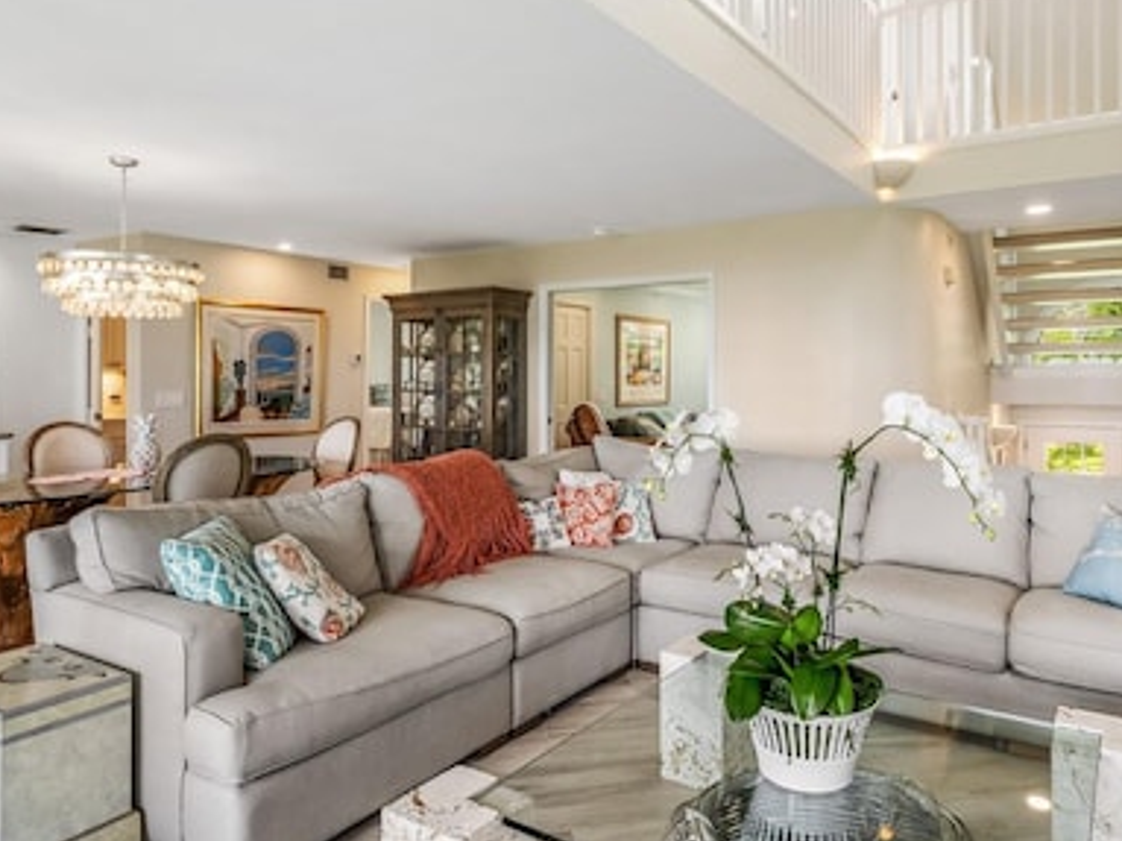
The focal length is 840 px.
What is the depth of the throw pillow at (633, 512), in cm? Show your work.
Edge pixels: (635, 482), (635, 543)
Actual span ≈ 28.9 cm
Span in the image = 543 − 482 = 61 px
Depth = focal length × actual span ÷ span in the image = 840 × 28.9 ÷ 61 = 398.0 cm
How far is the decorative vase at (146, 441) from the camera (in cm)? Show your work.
Edge pixels: (147, 412), (142, 477)
Actual span ≈ 32.6 cm
Span in the image = √((147 − 142)² + (477 − 412)²) = 65 px
Depth = focal length × actual span ÷ span in the image = 840 × 32.6 ÷ 65 = 421.3 cm
